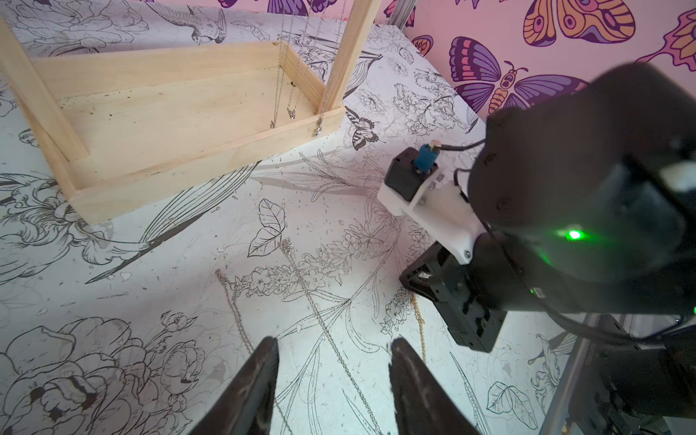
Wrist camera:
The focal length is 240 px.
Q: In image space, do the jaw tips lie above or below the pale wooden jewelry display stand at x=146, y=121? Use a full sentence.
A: The jaw tips appear below the pale wooden jewelry display stand at x=146, y=121 in the photo.
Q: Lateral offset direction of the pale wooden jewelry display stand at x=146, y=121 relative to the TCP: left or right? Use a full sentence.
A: With the gripper as reference, the pale wooden jewelry display stand sits to the left.
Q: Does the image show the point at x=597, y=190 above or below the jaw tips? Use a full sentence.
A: In the image, the point at x=597, y=190 is above the jaw tips.
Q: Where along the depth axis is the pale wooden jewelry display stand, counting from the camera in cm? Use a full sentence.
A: Looking through the camera, the pale wooden jewelry display stand is about 26.9 cm away.
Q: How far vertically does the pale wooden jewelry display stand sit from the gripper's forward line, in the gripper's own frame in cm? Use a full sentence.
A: In the wrist view, the vertical jog that puts the tool tip in line with the pale wooden jewelry display stand is 5.1 cm up.
